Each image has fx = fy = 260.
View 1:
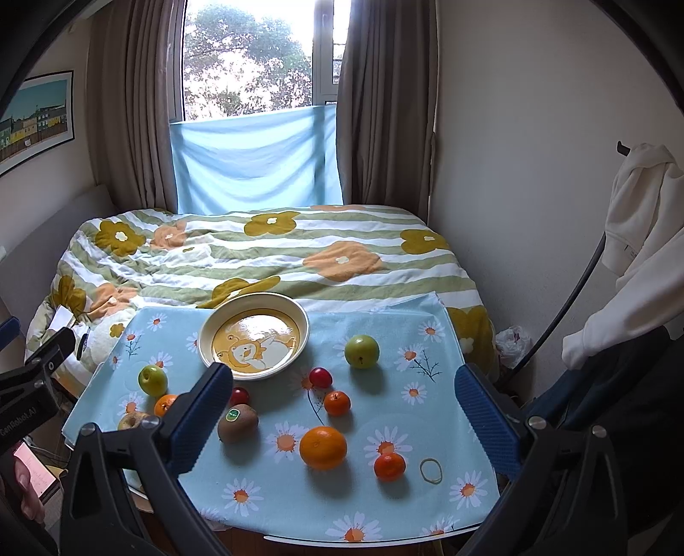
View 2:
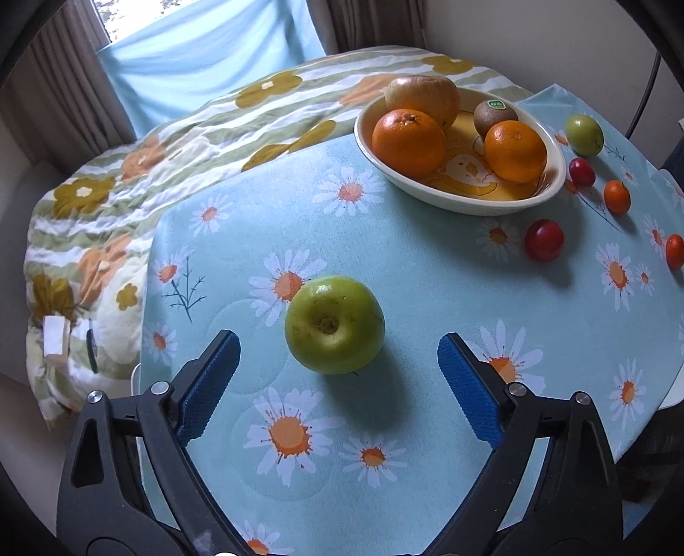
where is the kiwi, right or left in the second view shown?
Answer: right
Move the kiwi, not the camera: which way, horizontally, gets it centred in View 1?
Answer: right
